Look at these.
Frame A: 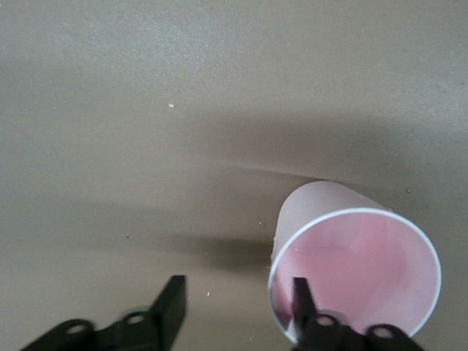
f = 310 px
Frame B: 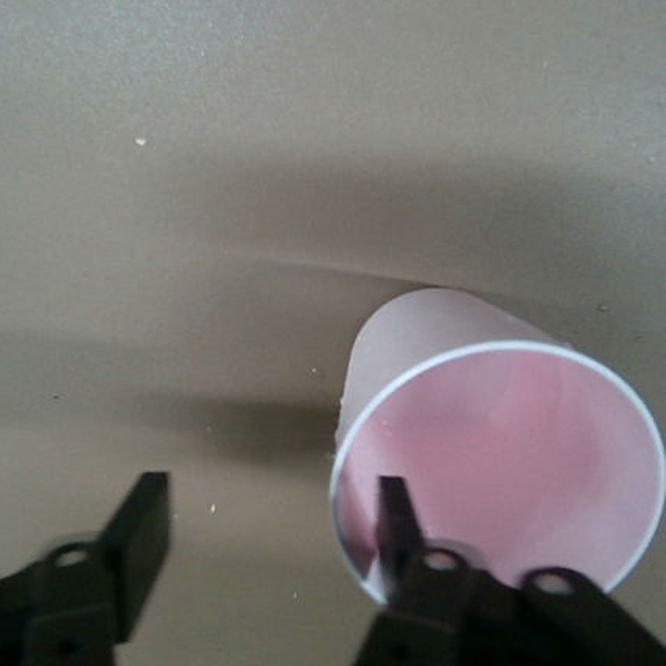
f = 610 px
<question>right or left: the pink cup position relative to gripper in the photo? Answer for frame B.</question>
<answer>right</answer>
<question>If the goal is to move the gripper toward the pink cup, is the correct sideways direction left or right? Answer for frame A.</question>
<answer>right</answer>
